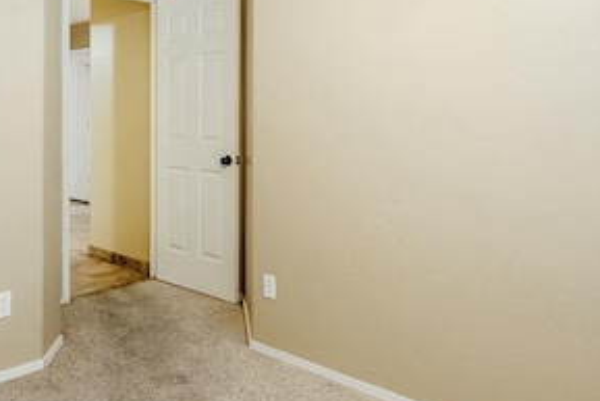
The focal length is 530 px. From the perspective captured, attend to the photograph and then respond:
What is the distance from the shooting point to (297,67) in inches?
102

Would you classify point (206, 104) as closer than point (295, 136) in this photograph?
No

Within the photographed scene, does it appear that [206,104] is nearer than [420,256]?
No

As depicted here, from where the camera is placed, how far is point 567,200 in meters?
2.14

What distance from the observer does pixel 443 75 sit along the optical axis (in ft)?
7.43

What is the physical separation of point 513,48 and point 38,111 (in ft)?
6.64

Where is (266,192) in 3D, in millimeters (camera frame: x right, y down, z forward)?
(-196, -55, 2802)

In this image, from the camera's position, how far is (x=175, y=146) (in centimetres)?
366

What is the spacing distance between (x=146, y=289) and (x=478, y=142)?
244 cm

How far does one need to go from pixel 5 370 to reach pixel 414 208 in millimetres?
1970

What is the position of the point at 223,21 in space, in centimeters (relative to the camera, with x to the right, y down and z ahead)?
(-50, -115, 326)

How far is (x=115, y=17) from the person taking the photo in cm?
395

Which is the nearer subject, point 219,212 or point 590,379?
point 590,379

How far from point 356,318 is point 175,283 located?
166 cm

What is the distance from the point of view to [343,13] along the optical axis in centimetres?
243

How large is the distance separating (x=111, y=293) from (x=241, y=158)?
4.27ft

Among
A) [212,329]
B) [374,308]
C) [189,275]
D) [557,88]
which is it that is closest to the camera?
[557,88]

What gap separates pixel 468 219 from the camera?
2.32 m

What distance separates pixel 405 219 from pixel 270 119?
807 mm

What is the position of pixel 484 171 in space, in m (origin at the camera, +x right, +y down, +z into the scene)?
(0.67, -0.14, 2.26)

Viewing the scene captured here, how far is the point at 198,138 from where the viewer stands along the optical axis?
3.53 metres

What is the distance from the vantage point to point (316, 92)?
2.56m

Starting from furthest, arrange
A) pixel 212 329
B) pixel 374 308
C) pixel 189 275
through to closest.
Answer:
pixel 189 275 > pixel 212 329 > pixel 374 308
